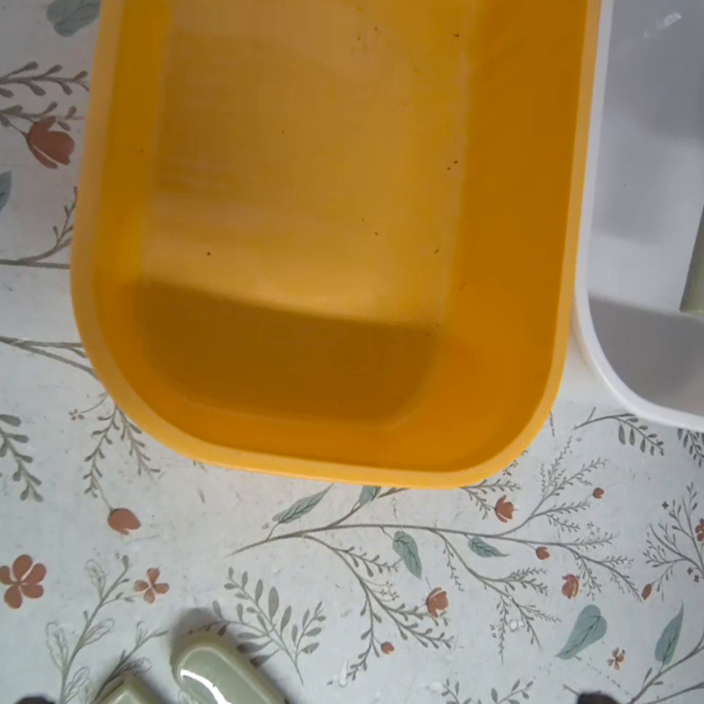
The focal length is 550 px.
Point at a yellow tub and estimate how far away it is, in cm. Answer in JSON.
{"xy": [331, 185], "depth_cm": 22.7}
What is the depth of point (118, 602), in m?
0.210
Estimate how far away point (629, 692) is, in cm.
29.4
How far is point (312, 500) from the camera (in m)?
0.231
